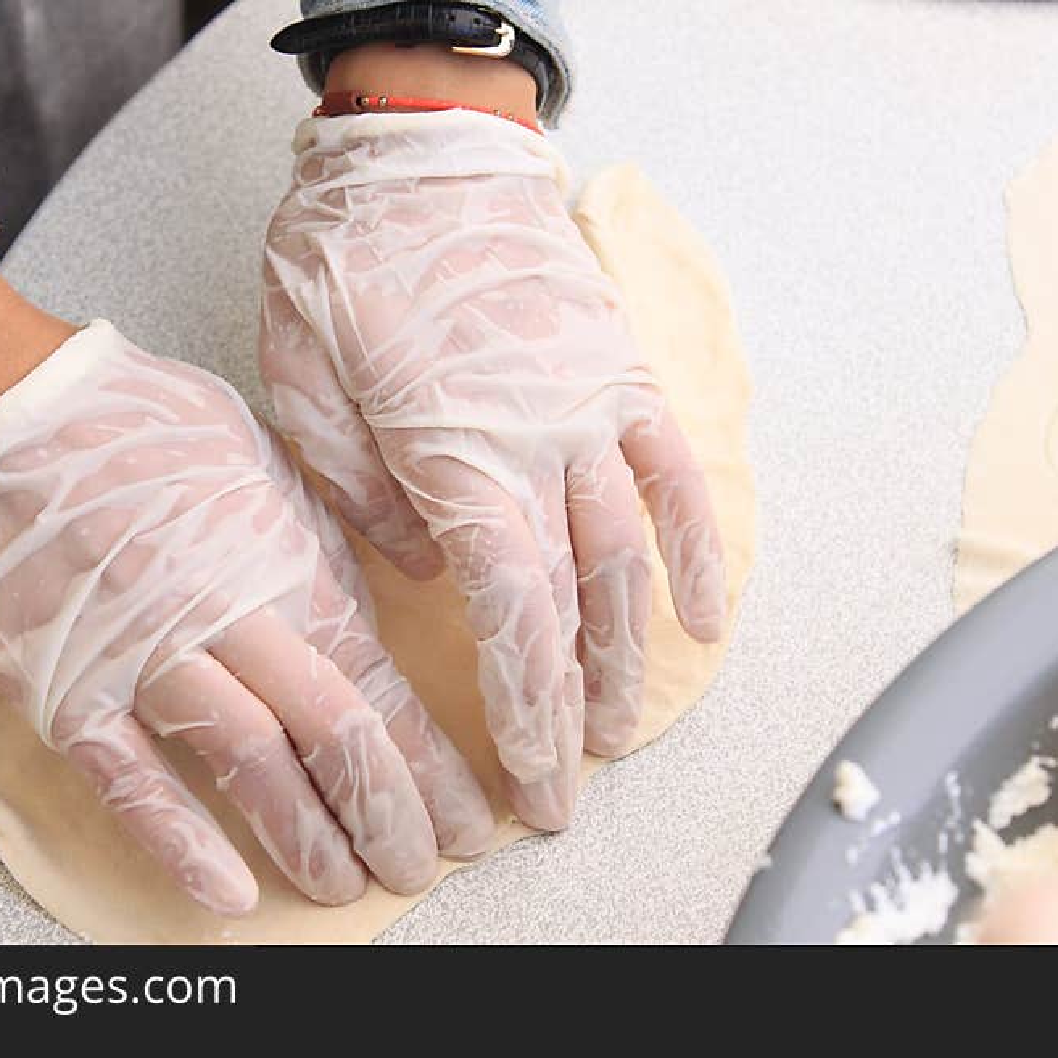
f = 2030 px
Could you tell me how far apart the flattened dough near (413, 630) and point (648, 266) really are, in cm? 14 cm
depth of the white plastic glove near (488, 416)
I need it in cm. 50 cm
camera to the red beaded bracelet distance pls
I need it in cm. 54 cm
